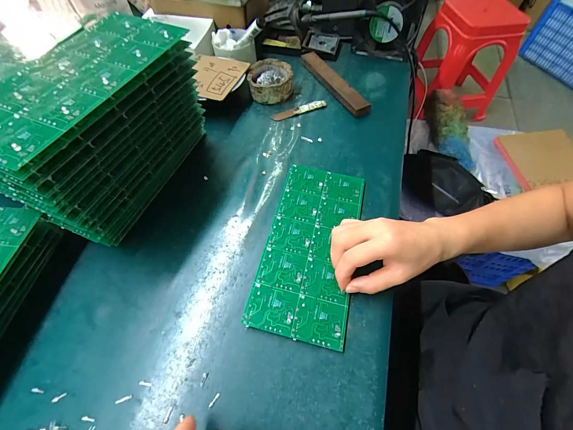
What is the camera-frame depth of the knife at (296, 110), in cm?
47.6
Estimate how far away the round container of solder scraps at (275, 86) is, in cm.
49.5
